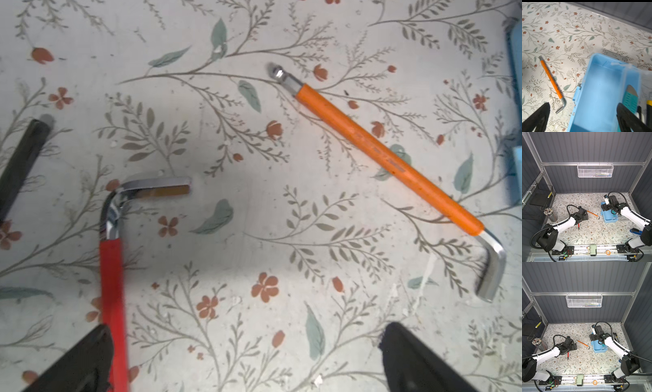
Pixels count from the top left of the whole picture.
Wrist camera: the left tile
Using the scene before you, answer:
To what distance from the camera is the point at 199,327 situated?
16.1 centimetres

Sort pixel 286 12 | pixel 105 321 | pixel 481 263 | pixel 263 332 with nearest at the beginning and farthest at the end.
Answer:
pixel 105 321
pixel 263 332
pixel 286 12
pixel 481 263

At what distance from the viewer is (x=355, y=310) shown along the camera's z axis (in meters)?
0.185

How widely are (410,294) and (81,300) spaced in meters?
0.205

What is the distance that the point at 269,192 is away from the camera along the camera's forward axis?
0.582ft

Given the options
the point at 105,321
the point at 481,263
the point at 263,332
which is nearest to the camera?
the point at 105,321

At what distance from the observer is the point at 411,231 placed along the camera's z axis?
20.0 centimetres

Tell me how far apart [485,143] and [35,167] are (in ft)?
1.021

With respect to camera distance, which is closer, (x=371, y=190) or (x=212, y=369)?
(x=212, y=369)

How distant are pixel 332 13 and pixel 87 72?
172 mm

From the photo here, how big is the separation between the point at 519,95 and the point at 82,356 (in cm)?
33.0

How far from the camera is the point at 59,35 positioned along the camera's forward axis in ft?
0.503

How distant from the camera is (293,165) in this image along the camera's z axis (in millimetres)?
183

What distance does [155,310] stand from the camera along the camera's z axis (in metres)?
0.156

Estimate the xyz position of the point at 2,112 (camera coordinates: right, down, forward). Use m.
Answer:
(-0.144, -0.044, 0.144)

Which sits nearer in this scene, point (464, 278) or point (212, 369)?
point (212, 369)

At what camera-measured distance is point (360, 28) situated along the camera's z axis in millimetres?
204

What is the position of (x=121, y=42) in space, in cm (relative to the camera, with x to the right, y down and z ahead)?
(-8.7, -8.9, 16.2)

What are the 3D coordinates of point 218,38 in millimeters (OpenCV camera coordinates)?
(-29, -98, 177)

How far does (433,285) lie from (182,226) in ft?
0.576

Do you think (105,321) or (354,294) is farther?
(354,294)

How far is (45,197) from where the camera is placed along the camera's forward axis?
0.146m

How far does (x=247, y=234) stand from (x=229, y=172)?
3.8cm
